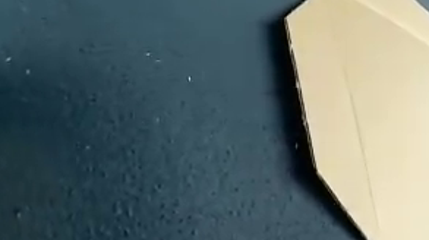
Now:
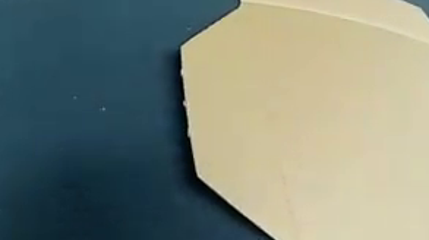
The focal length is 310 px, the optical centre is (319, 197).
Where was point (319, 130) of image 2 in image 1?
[388, 132]
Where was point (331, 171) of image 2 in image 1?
[397, 173]
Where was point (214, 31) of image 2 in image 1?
[306, 10]
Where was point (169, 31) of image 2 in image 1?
[259, 0]
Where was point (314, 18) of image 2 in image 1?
[375, 17]
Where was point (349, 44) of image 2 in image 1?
[399, 49]
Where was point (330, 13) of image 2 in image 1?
[385, 15]
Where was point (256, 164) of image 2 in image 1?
[350, 160]
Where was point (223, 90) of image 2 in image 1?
[320, 76]
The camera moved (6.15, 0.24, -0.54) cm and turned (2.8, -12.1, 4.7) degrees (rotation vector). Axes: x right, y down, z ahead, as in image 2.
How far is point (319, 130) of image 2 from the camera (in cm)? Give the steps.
In image 1: (388, 132)
Lens distortion: small
Corrected for the turn = (388, 132) rotated by (-2.8, 12.1, -4.7) degrees = (455, 135)
Shift in x = 455 - 319 = 136 px
Pixels from centre = 455 - 319 = 136 px
Depth = (focal length · move right - pixels from centre · move ahead) / shift = (310 · 6.15 - 136 · (-0.54)) / 136 = (1906.5 - (-73.44)) / 136 = 1979.94 / 136 = 14.6 cm
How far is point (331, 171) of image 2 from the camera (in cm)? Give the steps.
In image 1: (397, 173)
Lens distortion: small
Corrected for the turn = (397, 173) rotated by (-2.8, 12.1, -4.7) degrees = (469, 177)
Shift in x = 469 - 331 = 138 px
Pixels from centre = 469 - 319 = 150 px
Depth = (focal length · move right - pixels from centre · move ahead) / shift = (310 · 6.15 - 150 · (-0.54)) / 138 = (1906.5 - (-81)) / 138 = 1987.5 / 138 = 14.4 cm
